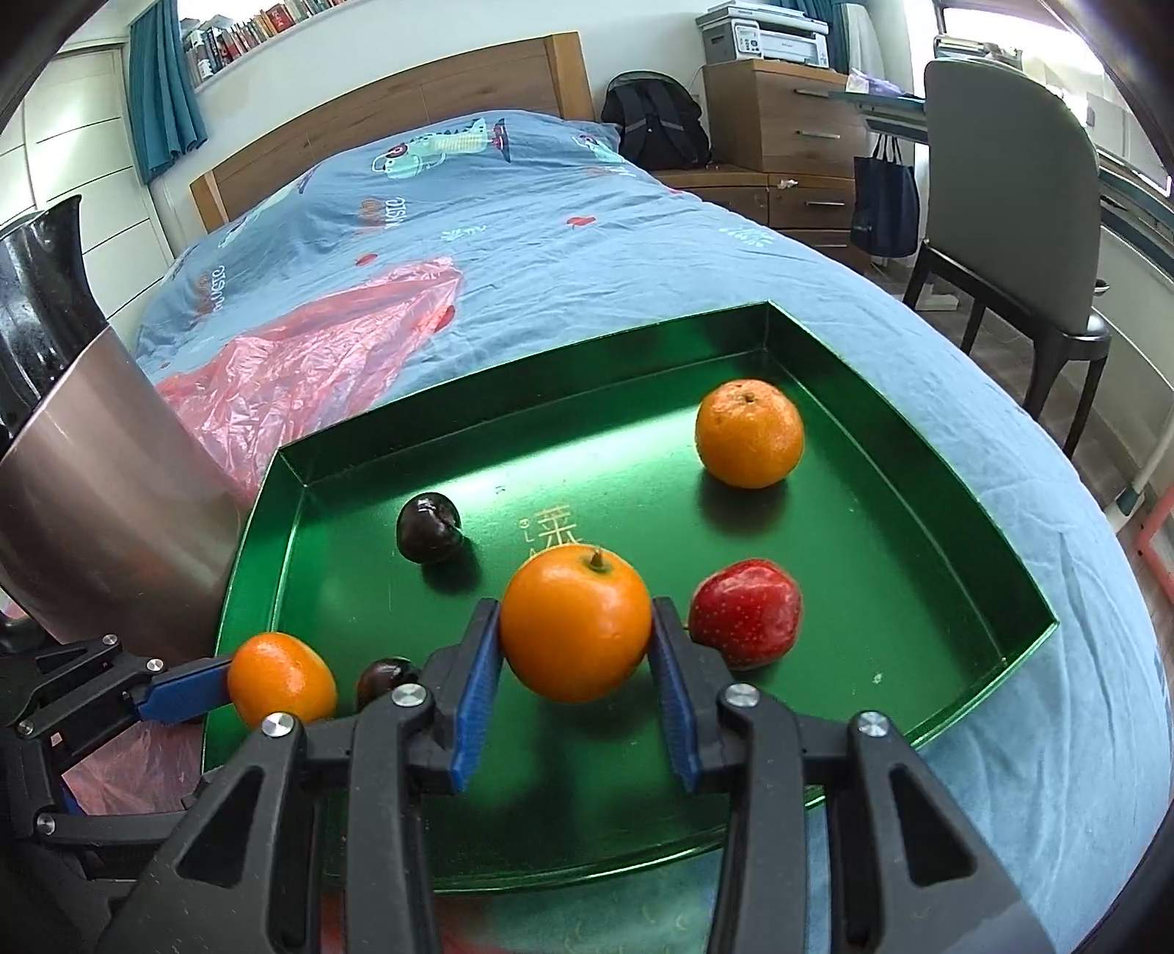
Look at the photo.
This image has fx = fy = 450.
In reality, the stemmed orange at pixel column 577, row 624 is 3.7 cm wide.
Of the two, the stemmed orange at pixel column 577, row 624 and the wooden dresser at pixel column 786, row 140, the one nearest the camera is the stemmed orange.
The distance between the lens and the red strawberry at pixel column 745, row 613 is 11.5 cm.
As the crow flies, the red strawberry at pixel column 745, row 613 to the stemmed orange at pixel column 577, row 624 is 5.0 cm.
